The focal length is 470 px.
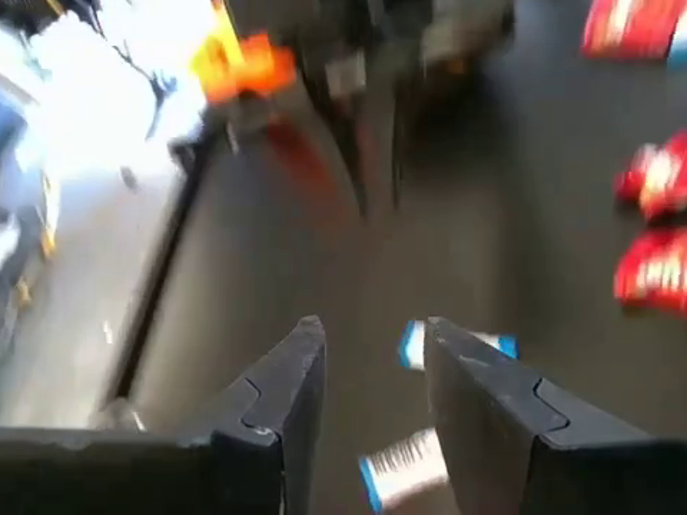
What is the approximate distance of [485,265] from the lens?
1.360 feet

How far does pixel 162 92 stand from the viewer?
3.087 m

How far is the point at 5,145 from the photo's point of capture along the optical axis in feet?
12.927

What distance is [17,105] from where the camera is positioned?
12.415ft

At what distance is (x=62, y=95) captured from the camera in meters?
3.764

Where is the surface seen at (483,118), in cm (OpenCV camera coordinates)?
(14.5, -14.5, 49.2)

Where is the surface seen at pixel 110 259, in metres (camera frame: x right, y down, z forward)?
(-1.280, 0.012, 2.472)

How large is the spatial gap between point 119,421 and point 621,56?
2.185 feet

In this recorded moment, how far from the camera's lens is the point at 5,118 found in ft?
12.779

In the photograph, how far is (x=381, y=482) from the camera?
1.225 feet

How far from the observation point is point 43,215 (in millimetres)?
3188

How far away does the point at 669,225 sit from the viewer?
1.169 feet

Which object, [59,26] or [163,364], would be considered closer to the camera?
[163,364]

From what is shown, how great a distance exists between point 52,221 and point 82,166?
1.481ft

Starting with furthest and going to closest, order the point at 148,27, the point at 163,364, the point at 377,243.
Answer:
the point at 148,27
the point at 163,364
the point at 377,243

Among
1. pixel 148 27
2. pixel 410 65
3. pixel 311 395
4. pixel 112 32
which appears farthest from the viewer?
pixel 148 27

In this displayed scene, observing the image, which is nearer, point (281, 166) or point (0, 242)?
point (281, 166)

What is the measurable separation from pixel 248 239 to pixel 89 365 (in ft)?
6.389

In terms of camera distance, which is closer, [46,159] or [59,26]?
[59,26]

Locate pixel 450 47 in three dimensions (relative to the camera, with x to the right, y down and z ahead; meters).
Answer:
(0.054, -0.107, 0.241)

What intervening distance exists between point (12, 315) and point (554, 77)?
3.225 meters

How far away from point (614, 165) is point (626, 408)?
0.199 metres

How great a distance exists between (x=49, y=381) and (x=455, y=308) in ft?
8.141
